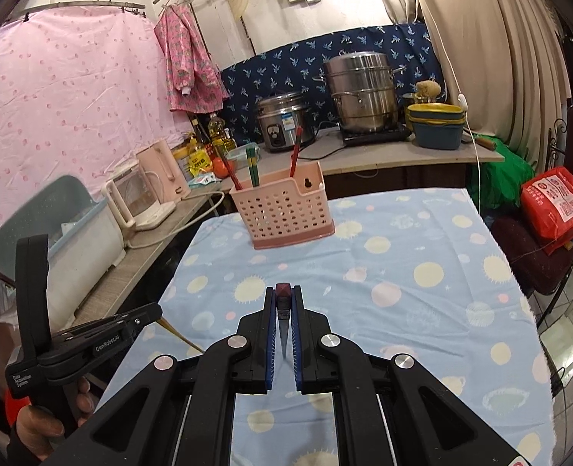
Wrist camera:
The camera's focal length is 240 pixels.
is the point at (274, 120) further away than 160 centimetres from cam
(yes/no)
no

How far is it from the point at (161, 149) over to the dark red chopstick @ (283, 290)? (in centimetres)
Somewhere around 79.0 centimetres.

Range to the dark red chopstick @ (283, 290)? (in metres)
I'd estimate 0.119 metres.

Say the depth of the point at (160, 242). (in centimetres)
58.1 centimetres or so.

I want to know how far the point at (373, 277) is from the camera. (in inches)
About 14.5 inches.

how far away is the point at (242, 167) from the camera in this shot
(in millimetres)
About 1008 millimetres from the camera.

